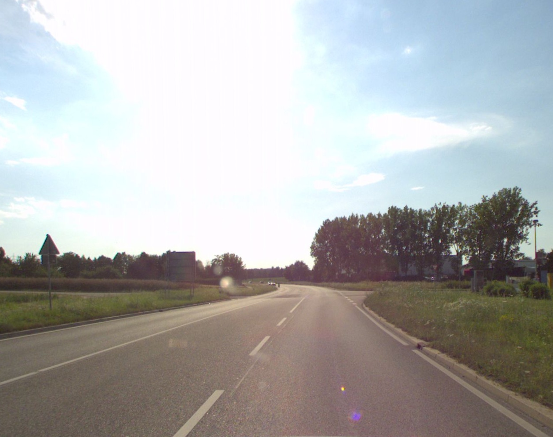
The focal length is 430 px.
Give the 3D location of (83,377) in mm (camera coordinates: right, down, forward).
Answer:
(-3144, 2566, 6830)

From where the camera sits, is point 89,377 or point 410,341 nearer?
point 89,377

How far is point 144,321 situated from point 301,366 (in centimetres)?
1179

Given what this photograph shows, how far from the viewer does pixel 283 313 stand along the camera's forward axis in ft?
66.7

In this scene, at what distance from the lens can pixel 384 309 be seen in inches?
664

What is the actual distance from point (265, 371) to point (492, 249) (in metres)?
77.5

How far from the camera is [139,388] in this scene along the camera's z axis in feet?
19.8

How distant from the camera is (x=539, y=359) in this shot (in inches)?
246

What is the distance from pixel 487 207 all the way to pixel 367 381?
269 feet

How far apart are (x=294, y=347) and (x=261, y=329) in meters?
3.98

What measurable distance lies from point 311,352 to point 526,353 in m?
4.05

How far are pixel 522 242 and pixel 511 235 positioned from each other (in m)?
2.64

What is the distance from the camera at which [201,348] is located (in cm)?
969

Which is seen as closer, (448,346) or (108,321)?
(448,346)

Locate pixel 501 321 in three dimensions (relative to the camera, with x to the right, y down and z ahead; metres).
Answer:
(4.85, 2.18, 8.73)

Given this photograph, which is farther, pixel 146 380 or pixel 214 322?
pixel 214 322

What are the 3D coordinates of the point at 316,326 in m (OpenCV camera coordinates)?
(1.33, 3.62, 13.97)

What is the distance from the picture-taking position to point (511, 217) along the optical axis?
74.3m

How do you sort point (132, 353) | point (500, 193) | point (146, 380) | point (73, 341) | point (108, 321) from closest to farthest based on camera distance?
point (146, 380), point (132, 353), point (73, 341), point (108, 321), point (500, 193)

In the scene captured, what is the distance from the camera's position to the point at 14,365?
26.1ft

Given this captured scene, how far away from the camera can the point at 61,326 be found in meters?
14.7

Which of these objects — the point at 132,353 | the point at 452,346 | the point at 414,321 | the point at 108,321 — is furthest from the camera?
the point at 108,321

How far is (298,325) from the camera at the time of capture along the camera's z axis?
563 inches
